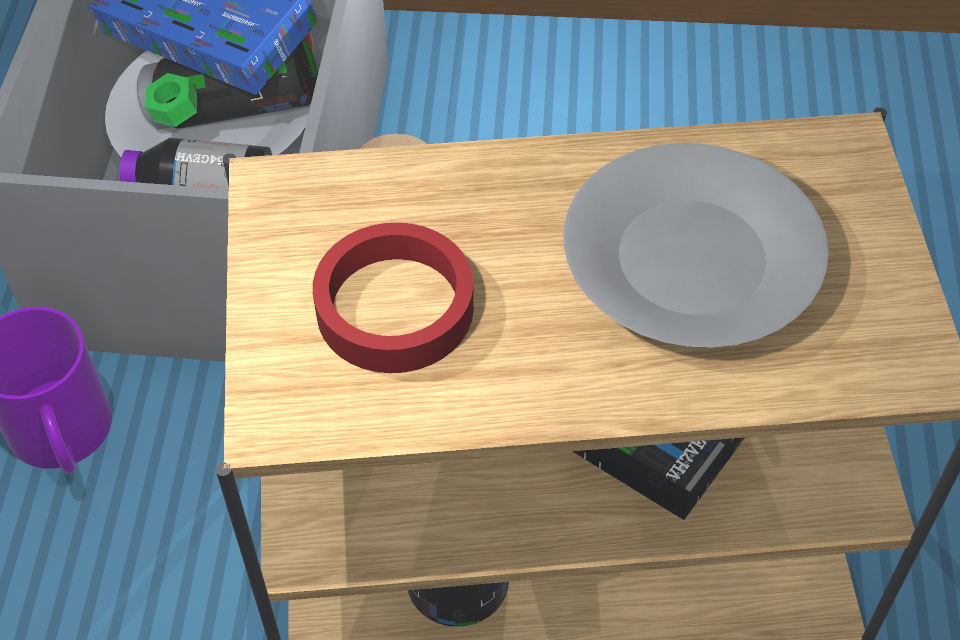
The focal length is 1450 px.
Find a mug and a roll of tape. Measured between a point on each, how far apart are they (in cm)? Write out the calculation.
Mug: pixel (59, 408), depth ≈ 114.7 cm
Roll of tape: pixel (393, 248), depth ≈ 89.6 cm
Offset across the image ≈ 30.1 cm
Depth offset = 114.7 - 89.6 = 25.1 cm
Straight-line distance = √(offset across the image² + depth offset²) = √(30.1² + 25.1²) = 39.2 cm
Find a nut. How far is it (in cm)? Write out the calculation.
Location: (167, 92)
Edges: (150, 113), (192, 86)
Span in pixels = √((192 - 150)² + (113 - 86)²) = 50 px
Physical span ≈ 4.2 cm
Depth = focal length × physical span / span in pixels = 1450 × 4.2 / 50 = 121.8 cm
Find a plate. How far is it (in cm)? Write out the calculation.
Location: (695, 245)
Edges: (563, 245), (827, 245)
Span in pixels = 827 - 563 = 264 px
Physical span ≈ 16.1 cm
Depth = focal length × physical span / span in pixels = 1450 × 16.1 / 264 = 88.4 cm
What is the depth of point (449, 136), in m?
1.425
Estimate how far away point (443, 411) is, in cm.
83.9
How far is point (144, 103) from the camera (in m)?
1.277
